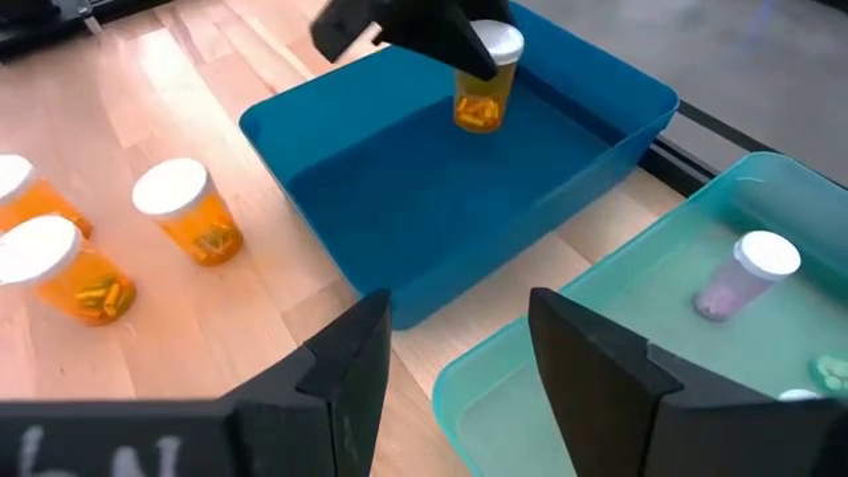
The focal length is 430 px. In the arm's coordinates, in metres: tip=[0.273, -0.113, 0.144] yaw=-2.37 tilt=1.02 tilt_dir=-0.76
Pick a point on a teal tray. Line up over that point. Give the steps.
Teal tray: at (770, 194)
Going straight down, the gripper lands at: (462, 450)
Error right in the image ~ 0.200 m
Error up in the image ~ 0.136 m
Image right, in the arm's axes = (cos(yaw), sin(yaw)) = (cos(-2.37), sin(-2.37)) = (-0.717, -0.697)
Image up, in the arm's axes = (-sin(yaw), cos(yaw)) = (0.697, -0.717)
Move = error right * image right + error up * image up = 0.200 * (-0.717, -0.697) + 0.136 * (0.697, -0.717) = (-0.049, -0.237) m
Target = tip + move = (0.273, -0.113) + (-0.049, -0.237) = (0.224, -0.350) m
Distance to move = sqrt((-0.049)**2 + (-0.237)**2) = 0.242 m
Lined up to begin with (within 0.02 m)? 0.242 >= 0.02, so no
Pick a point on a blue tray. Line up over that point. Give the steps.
Blue tray: at (428, 199)
Going straight down, the gripper lands at: (462, 450)
Error right in the image ~ -0.017 m
Error up in the image ~ 0.176 m
Image right, in the arm's axes = (cos(yaw), sin(yaw)) = (cos(-2.37), sin(-2.37)) = (-0.717, -0.697)
Image up, in the arm's axes = (-sin(yaw), cos(yaw)) = (0.697, -0.717)
Move = error right * image right + error up * image up = -0.017 * (-0.717, -0.697) + 0.176 * (0.697, -0.717) = (0.135, -0.114) m
Target = tip + move = (0.273, -0.113) + (0.135, -0.114) = (0.408, -0.227) m
Distance to move = sqrt(0.135**2 + (-0.114)**2) = 0.177 m
Lined up to begin with (within 0.02 m)? 0.177 >= 0.02, so no
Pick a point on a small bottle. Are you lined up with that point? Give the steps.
Small bottle: at (763, 263)
Going straight down, the gripper lands at: (462, 450)
Error right in the image ~ 0.158 m
Error up in the image ~ 0.074 m
Image right, in the arm's axes = (cos(yaw), sin(yaw)) = (cos(-2.37), sin(-2.37)) = (-0.717, -0.697)
Image up, in the arm's axes = (-sin(yaw), cos(yaw)) = (0.697, -0.717)
Move = error right * image right + error up * image up = 0.158 * (-0.717, -0.697) + 0.074 * (0.697, -0.717) = (-0.062, -0.163) m
Target = tip + move = (0.273, -0.113) + (-0.062, -0.163) = (0.211, -0.276) m
Distance to move = sqrt((-0.062)**2 + (-0.163)**2) = 0.174 m
Lined up (within 0.02 m)? 0.174 >= 0.02, so no
